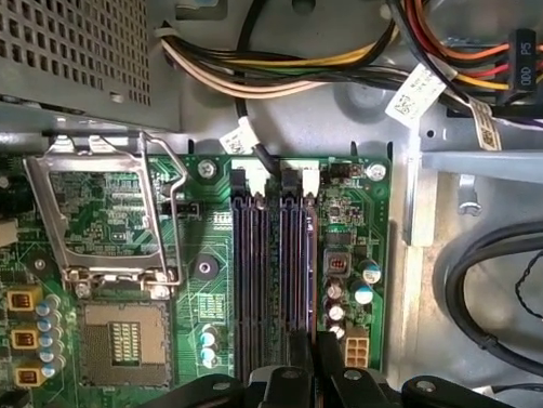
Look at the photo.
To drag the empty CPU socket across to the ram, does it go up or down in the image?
up
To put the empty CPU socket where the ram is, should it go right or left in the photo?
right
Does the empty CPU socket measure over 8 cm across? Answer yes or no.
no
